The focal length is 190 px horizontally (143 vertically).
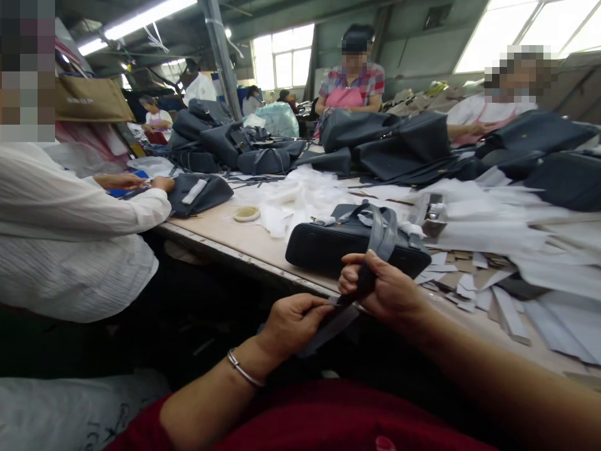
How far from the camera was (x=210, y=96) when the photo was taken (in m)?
1.438

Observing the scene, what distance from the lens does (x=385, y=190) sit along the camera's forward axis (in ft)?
2.736

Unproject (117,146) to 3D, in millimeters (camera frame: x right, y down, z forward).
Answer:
(-957, -552, 895)

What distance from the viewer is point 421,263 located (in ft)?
1.263

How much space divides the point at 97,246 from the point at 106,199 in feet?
0.583

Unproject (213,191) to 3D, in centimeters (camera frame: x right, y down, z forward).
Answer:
(-33.0, -17.3, 69.9)

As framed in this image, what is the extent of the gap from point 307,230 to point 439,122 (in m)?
0.785

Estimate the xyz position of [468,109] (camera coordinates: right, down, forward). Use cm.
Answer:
(105.4, -98.0, 139.4)

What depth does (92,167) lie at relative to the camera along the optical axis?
844 mm

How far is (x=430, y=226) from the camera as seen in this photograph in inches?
21.31

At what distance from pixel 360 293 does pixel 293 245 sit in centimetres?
19.0

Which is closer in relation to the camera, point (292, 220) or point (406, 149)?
point (292, 220)

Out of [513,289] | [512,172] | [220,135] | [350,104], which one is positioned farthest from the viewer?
[350,104]

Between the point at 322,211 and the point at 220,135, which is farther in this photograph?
the point at 220,135

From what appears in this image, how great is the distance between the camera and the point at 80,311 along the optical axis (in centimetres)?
40.3

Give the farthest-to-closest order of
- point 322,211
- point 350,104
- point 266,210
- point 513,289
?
point 350,104 > point 322,211 > point 266,210 > point 513,289

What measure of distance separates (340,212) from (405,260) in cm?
35.3

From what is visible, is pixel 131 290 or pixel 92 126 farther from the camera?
pixel 92 126

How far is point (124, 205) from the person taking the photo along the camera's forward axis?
395 mm

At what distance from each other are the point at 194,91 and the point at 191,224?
164.7 centimetres

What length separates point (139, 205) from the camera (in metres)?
0.442

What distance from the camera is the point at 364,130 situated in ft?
2.959

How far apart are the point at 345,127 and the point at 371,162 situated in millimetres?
229
